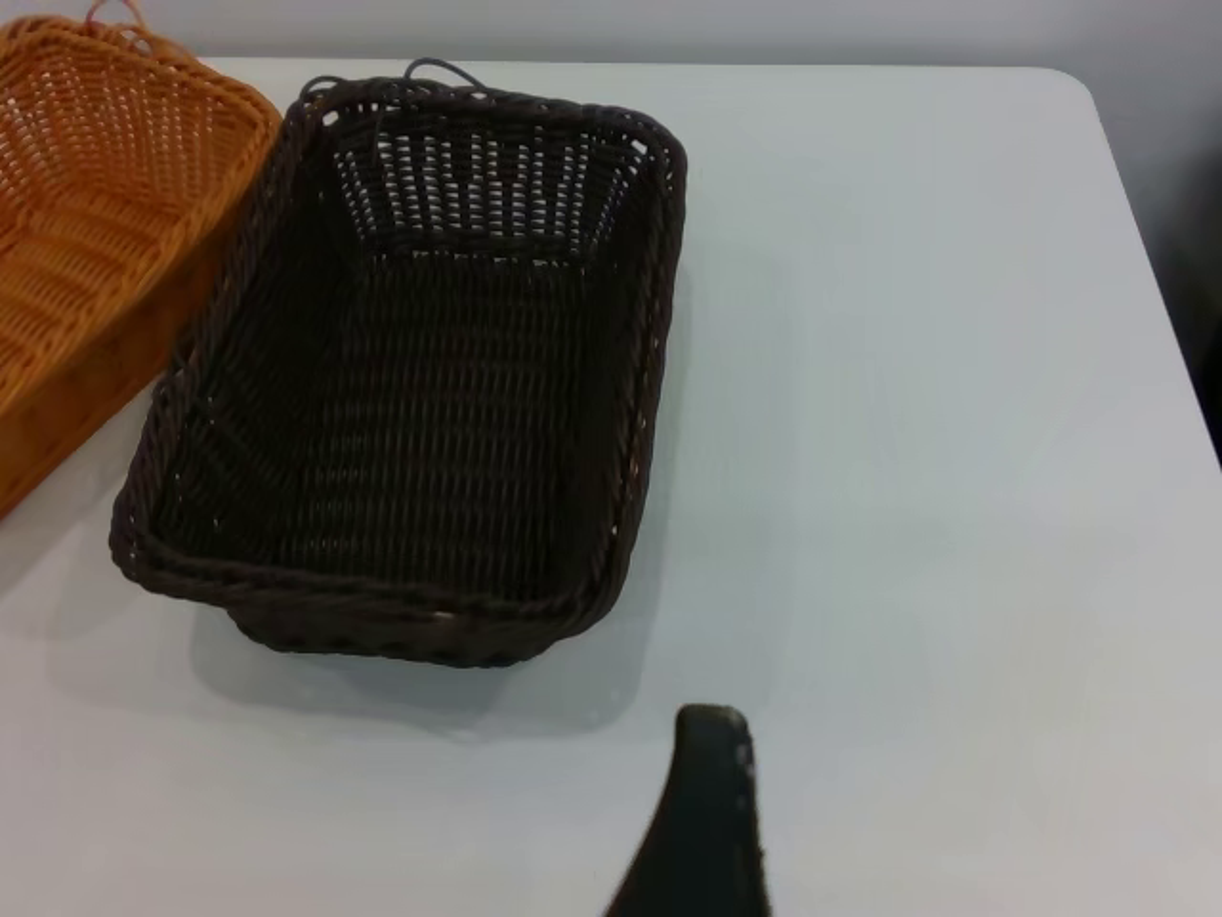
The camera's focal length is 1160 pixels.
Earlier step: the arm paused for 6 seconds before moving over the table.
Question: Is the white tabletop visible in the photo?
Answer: Yes, the white tabletop is visible.

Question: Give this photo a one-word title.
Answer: Baskets

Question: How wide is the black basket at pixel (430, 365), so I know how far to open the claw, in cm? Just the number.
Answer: 20.5

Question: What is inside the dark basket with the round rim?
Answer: The dark basket's rim is roughly rectangular, not round, and the basket is empty.

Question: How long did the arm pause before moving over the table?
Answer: 6 seconds

